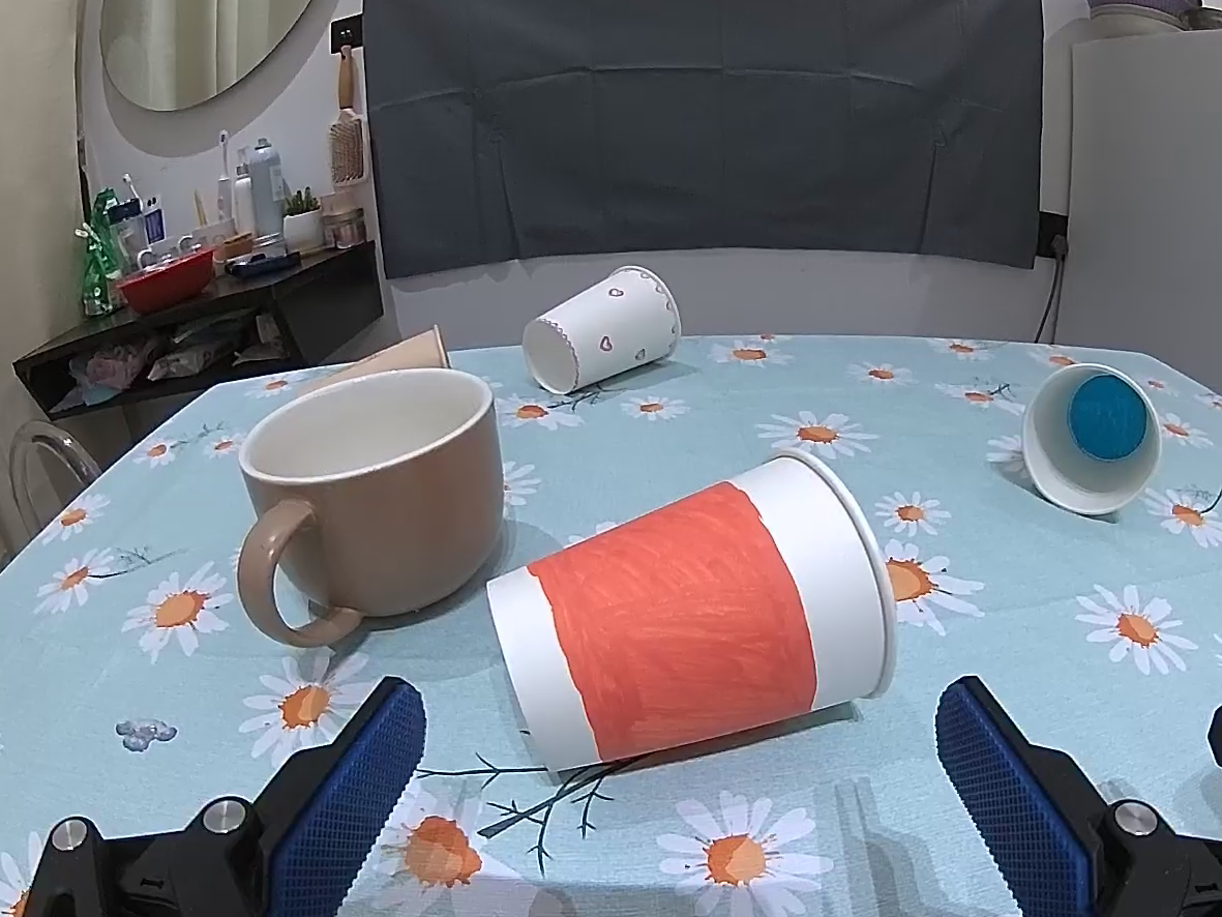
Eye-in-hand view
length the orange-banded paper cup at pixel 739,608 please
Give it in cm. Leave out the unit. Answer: 9.1
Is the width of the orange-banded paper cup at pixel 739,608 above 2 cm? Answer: Yes
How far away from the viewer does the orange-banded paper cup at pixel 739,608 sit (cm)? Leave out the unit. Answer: 14.2
